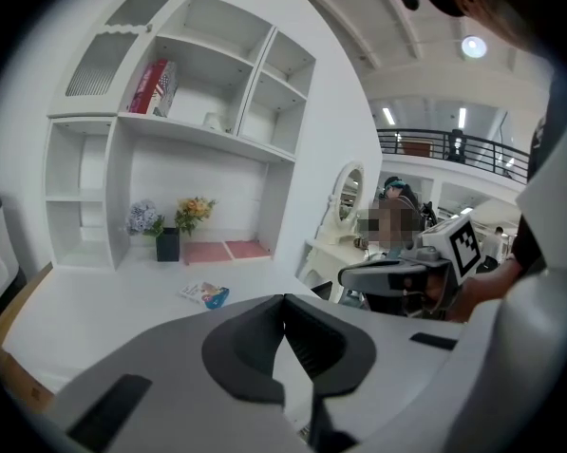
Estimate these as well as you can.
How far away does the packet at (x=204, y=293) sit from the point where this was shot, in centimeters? About 38.8 cm.
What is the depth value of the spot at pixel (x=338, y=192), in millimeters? About 1276 mm.
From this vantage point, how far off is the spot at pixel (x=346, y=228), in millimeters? About 1573 mm.
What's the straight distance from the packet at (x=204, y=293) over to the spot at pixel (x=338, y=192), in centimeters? About 128.6 cm.
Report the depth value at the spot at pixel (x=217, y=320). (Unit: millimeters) About 63 mm.
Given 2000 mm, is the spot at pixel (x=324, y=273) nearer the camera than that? Yes.
